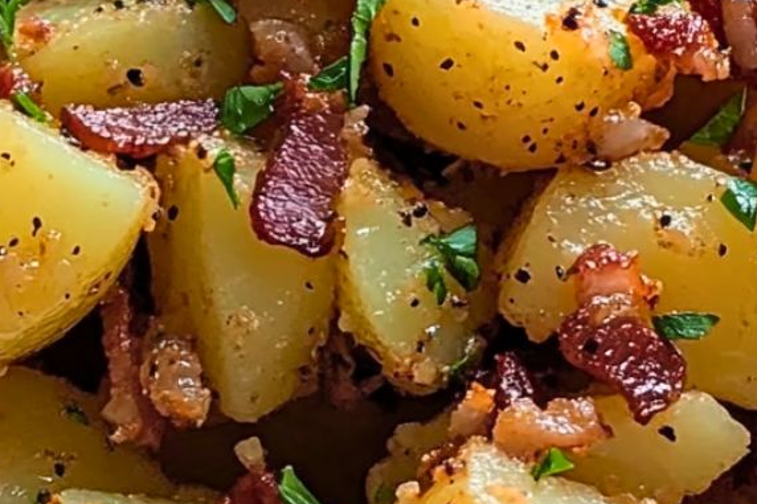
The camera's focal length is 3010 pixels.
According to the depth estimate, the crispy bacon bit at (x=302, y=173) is 0.34m from the camera.
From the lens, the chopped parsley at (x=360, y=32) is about 0.35m away.
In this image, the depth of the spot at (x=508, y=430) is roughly 0.33m.
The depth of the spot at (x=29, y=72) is 0.35m.
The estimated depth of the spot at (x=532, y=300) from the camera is 0.34m.
